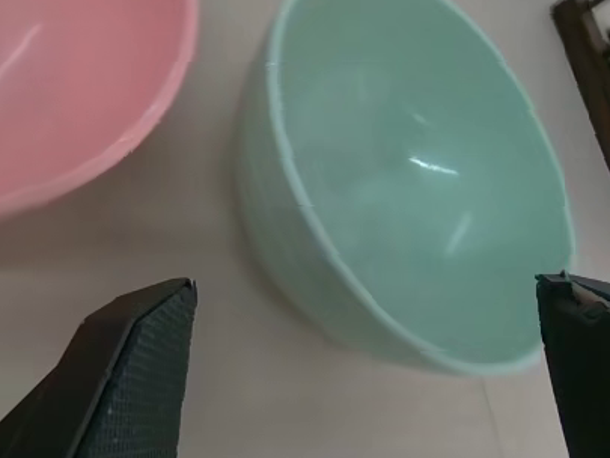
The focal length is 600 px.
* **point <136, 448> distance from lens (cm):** 7.1
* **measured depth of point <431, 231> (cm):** 24.5
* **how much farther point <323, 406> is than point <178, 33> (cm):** 5.8
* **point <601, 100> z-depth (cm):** 45.0
